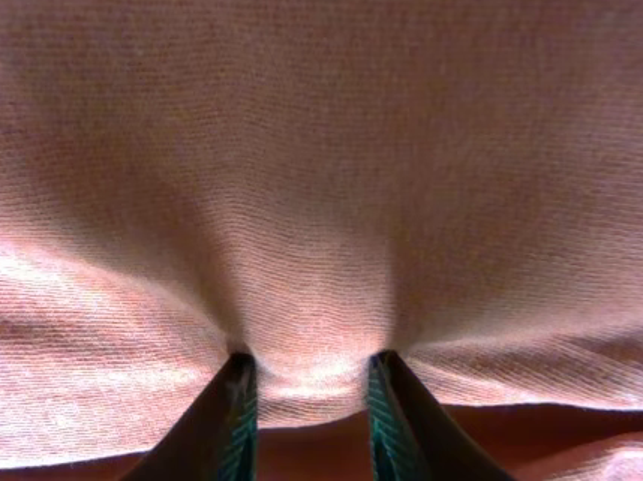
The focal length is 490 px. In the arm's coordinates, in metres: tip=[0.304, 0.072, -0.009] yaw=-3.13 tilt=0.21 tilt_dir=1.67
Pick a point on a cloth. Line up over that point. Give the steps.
Cloth: pixel (314, 138)
Where the gripper would land: (307, 384)
Offset right in the picture ≈ 0.001 m
Offset up in the picture ≈ 0.054 m
Picture right, in the arm's axes = (cos(yaw), sin(yaw)) = (cos(-3.13), sin(-3.13)) = (-1.000, -0.012)
Picture up, in the arm's axes = (-sin(yaw), cos(yaw)) = (0.012, -1.000)
Move = offset right * picture right + offset up * picture up = 0.001 * (-1.000, -0.012) + 0.054 * (0.012, -1.000) = (0.000, -0.054) m
New position = tip + move = (0.304, 0.072) + (0.000, -0.054) = (0.304, 0.018) m
Distance to move = sqrt(0.000^2 + (-0.054)^2) = 0.054 m
Lined up to begin with (within 0.02 m)? 0.054 >= 0.02, so no
